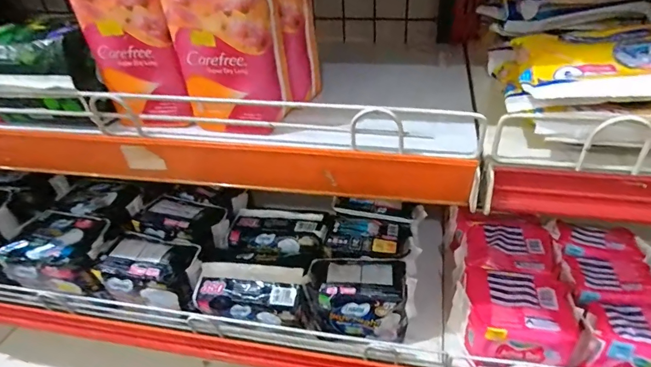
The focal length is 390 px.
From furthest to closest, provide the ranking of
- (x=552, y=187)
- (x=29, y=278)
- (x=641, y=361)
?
1. (x=29, y=278)
2. (x=641, y=361)
3. (x=552, y=187)

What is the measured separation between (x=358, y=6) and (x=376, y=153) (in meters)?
0.387

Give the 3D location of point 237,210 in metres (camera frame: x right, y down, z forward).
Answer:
(-0.136, 0.042, 0.619)

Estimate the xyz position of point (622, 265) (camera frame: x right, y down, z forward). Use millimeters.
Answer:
(367, 101, 456)

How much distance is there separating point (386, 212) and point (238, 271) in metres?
0.222

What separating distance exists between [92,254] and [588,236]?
65.3 centimetres

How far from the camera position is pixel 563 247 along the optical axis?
19.46 inches

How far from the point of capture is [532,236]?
50.6cm

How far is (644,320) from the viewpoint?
0.397m

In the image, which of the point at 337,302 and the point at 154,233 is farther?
the point at 154,233

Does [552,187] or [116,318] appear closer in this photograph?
[552,187]

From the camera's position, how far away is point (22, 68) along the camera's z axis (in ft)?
1.196

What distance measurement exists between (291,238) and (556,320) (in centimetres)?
34.8

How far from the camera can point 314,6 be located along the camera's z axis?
60.7 cm

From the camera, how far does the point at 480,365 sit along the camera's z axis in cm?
45.0

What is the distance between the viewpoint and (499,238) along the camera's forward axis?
50.7cm

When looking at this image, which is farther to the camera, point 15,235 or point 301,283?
point 15,235

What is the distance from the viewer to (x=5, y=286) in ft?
1.935

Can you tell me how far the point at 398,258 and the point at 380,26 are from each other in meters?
0.363

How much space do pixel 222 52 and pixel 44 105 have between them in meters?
0.190

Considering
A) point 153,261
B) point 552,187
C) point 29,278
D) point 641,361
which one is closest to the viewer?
point 552,187

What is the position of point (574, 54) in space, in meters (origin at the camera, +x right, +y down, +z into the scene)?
(0.193, -0.100, 0.287)

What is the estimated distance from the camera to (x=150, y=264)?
0.505m
